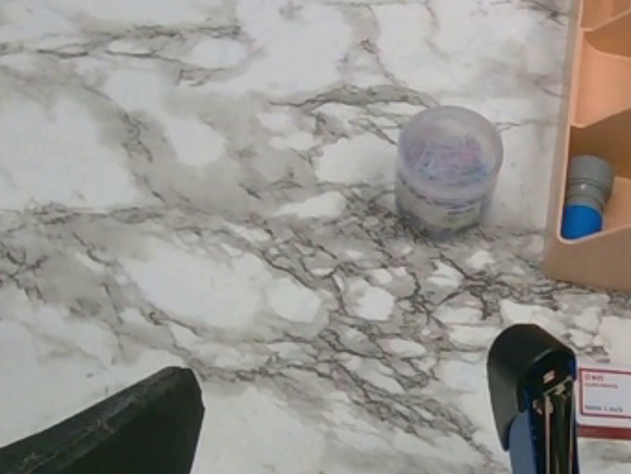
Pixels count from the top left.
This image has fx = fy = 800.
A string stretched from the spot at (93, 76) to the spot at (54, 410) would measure 8.6 inches.
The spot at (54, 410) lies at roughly 17.1 inches from the camera.
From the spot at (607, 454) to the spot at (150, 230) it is 11.2 inches.
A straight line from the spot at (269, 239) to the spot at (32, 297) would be 5.1 inches long.
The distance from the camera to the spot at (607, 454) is 15.8 inches.
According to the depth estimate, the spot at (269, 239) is 18.9 inches from the camera.
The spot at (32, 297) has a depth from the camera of 18.4 inches.
